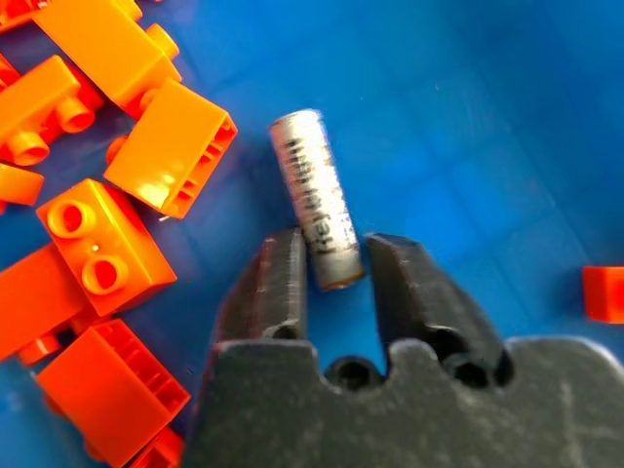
The depth of the point at (86, 226) is 0.087 meters.
Looking through the camera, the point at (256, 230) is about 0.109 meters away.
The point at (289, 72) lies at roughly 0.113 meters from the camera.
Of the point at (351, 58) and the point at (129, 411), the one in front from the camera's view is the point at (129, 411).
